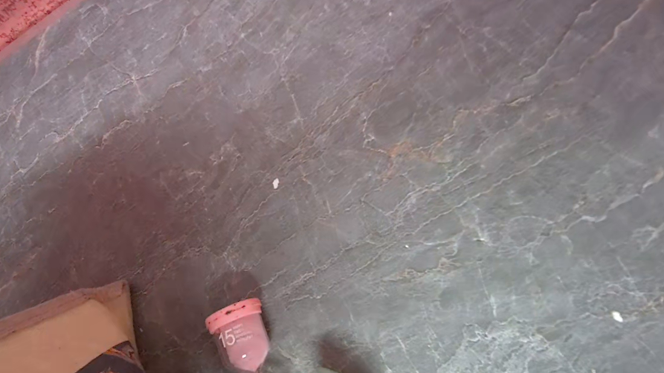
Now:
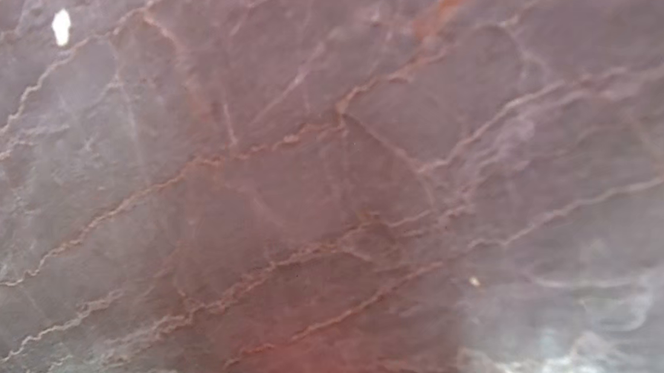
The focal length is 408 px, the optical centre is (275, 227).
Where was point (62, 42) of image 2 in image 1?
[276, 187]
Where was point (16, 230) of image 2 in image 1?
[251, 249]
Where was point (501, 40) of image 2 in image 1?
[404, 178]
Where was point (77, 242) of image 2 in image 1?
[274, 251]
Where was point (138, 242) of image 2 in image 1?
[297, 248]
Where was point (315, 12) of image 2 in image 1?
[353, 174]
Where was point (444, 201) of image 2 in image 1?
[395, 222]
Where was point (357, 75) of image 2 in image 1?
[367, 189]
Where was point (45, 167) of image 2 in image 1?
[265, 226]
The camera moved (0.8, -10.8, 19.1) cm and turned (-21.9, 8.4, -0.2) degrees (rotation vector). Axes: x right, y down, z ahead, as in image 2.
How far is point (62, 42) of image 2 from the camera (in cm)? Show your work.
In image 1: (276, 187)
Lens distortion: small, but non-square pixels can throw off triangulation
Depth ≈ 10.2 cm
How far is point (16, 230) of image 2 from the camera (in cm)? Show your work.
In image 1: (251, 249)
Lens distortion: small
Corrected for the turn = (251, 249) rotated by (21.9, -8.4, 0.2) degrees = (186, 86)
Shift in x = 186 − 16 = 170 px
Pixels from centre = 186 − 275 = -89 px
Depth = (focal length × move right − pixels from centre × move ahead) ÷ shift = (408 × 0.8 − (-89) × 19.1) ÷ 170 = (326.4 − (-1699.9)) ÷ 170 = 2026.3 ÷ 170 = 11.9 cm
